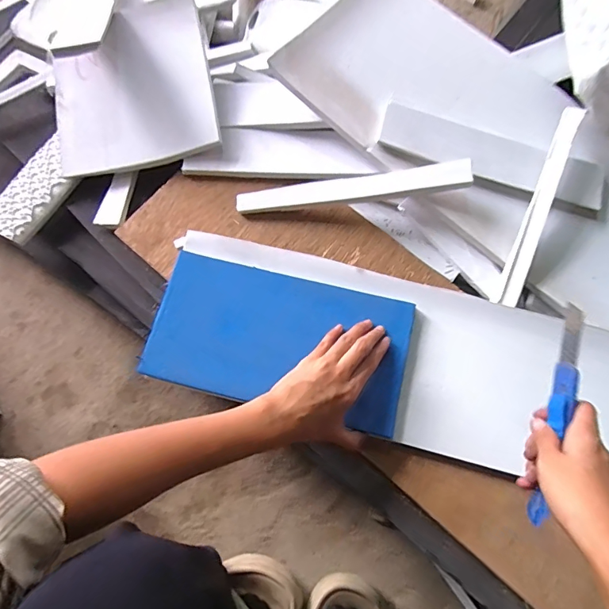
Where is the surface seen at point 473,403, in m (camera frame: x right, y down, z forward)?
(0.184, 0.108, 0.482)

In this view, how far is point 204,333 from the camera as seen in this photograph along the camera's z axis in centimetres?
50.9

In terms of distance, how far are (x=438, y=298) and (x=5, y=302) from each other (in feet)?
2.029

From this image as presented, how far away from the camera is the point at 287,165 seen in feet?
1.906

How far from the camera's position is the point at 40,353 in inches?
25.05

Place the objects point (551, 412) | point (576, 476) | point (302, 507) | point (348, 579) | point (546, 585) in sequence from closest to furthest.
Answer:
point (576, 476) < point (551, 412) < point (546, 585) < point (348, 579) < point (302, 507)

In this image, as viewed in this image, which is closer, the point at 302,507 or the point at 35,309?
the point at 302,507

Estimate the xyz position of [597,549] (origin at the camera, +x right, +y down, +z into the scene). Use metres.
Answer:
(0.182, 0.152, 0.274)

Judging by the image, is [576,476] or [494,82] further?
[494,82]

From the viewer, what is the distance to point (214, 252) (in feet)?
1.745

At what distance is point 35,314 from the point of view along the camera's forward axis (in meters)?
0.652

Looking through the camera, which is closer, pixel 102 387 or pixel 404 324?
pixel 404 324

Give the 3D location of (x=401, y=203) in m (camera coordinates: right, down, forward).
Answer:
(0.124, -0.130, 0.566)

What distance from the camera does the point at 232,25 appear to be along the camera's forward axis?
770 mm

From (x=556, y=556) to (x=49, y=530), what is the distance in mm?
461

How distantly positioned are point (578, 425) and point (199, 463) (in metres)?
0.300

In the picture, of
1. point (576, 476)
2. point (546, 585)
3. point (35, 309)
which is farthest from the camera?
point (35, 309)

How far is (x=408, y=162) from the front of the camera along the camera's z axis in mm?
552

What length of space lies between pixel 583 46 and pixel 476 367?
41.4 cm

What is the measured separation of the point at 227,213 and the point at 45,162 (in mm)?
262

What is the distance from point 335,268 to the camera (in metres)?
0.529

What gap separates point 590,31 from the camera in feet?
1.720

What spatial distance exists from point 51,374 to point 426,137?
60.3cm
